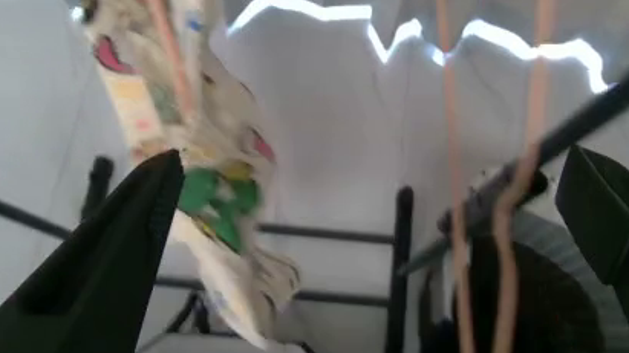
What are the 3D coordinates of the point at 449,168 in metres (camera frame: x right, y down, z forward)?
(0.319, -0.018, 1.167)

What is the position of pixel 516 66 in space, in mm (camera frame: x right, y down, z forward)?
(504, -276, 1216)

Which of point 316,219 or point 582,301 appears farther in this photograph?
point 316,219

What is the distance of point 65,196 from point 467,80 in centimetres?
98.1

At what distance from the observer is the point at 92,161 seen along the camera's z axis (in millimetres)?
1156

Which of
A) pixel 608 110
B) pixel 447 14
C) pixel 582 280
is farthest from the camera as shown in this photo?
pixel 447 14

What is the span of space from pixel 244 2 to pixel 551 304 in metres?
0.966

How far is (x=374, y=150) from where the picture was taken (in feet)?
3.859

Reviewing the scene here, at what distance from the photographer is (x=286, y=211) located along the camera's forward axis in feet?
3.760

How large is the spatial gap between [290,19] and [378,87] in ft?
0.924

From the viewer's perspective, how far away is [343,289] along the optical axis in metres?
1.110

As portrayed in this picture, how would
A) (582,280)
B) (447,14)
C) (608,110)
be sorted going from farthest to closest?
1. (447,14)
2. (582,280)
3. (608,110)

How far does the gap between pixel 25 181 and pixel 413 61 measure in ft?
3.120

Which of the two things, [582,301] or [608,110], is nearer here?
[608,110]

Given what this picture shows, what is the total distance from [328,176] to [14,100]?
2.483ft

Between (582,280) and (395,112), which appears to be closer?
(582,280)

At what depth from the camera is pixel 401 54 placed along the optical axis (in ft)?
4.023

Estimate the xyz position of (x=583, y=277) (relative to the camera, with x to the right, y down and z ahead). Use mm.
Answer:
(509, 191, 915)

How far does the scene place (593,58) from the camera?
119.5 centimetres

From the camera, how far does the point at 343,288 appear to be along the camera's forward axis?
1111mm

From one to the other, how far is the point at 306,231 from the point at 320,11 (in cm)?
54.6

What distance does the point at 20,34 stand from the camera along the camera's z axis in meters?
1.213

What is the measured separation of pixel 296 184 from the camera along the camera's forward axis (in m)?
1.159
